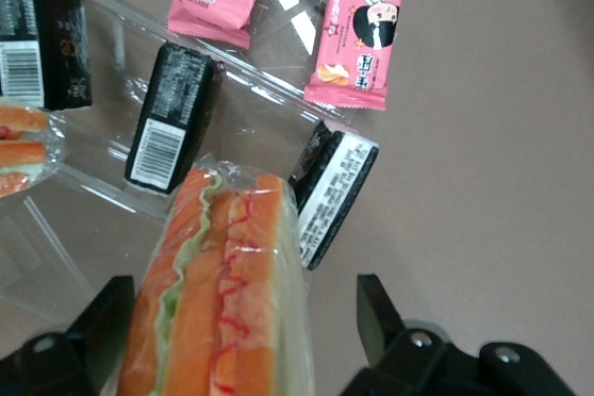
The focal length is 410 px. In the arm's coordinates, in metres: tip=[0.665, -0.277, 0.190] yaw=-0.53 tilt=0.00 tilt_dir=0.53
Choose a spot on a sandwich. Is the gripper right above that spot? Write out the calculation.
Sandwich: at (221, 295)
Going straight down, the gripper lands at: (249, 281)
Error right in the image ≈ -0.007 m
Error up in the image ≈ 0.008 m (measured in the arm's xy plane; from this camera angle, the point appears below the landing spot)
Image right, in the arm's axes = (cos(yaw), sin(yaw)) = (cos(-0.53), sin(-0.53)) = (0.863, -0.506)
Image up, in the arm's axes = (-sin(yaw), cos(yaw)) = (0.506, 0.863)
Move = error right · image right + error up · image up = -0.007 · (0.863, -0.506) + 0.008 · (0.506, 0.863) = (-0.002, 0.010) m
Target = tip + move = (0.665, -0.277) + (-0.002, 0.010) = (0.663, -0.267) m
Distance to move = √((-0.002)² + 0.010²) = 0.010 m
Lined up (within 0.02 m)? 0.010 < 0.02, so yes
